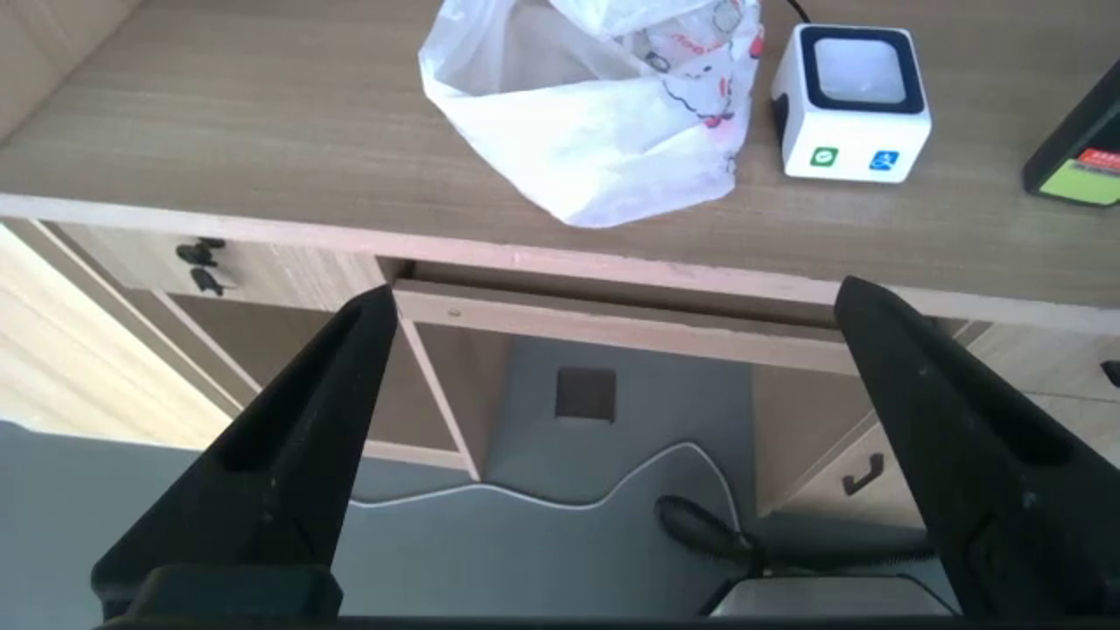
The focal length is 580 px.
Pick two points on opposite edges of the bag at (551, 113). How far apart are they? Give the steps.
Actual span ≈ 22.7 cm
Edges: (445, 113), (748, 113)
Span in pixels = 748 - 445 = 303 px
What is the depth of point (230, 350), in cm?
73.0
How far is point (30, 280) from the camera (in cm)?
56.9
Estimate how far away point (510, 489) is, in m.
1.040
